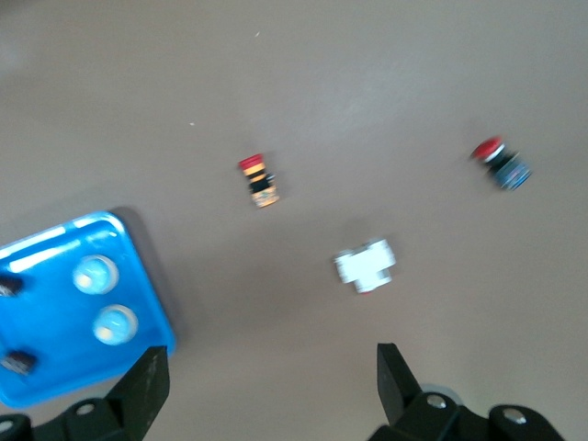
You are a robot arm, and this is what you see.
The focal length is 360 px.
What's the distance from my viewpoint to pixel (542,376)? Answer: about 0.599 m
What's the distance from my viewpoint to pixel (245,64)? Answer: about 0.534 m
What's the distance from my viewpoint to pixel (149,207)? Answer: about 0.576 m
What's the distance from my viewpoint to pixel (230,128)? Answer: about 0.550 m
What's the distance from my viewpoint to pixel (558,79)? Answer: about 0.521 m
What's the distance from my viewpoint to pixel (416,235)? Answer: about 0.568 m
